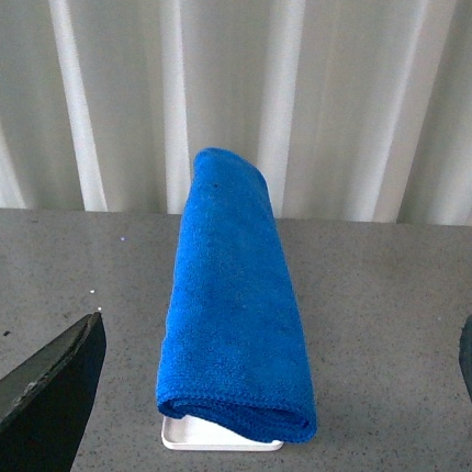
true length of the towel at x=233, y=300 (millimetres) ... 307
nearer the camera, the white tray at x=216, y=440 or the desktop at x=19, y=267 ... white tray
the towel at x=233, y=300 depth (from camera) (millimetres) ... 331
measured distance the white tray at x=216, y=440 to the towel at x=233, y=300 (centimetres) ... 14
